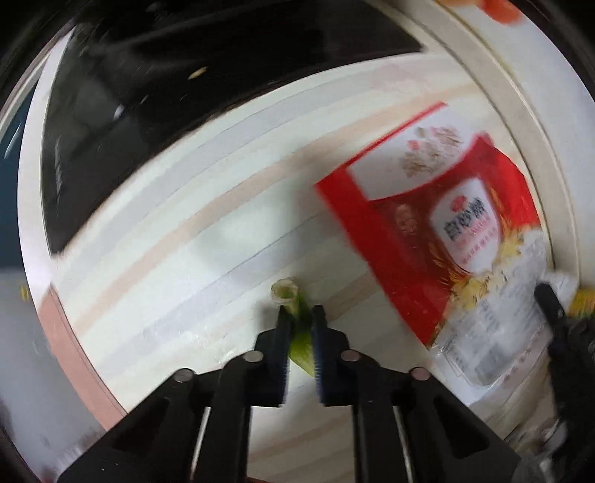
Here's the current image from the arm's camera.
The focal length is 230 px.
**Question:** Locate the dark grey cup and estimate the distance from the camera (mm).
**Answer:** Not in this picture.

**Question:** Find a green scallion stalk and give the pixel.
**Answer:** <293, 302>

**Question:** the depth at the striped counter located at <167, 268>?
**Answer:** 120 millimeters.

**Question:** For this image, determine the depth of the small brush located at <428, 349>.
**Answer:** No small brush in this image.

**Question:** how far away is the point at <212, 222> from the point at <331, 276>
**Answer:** 75 millimeters.

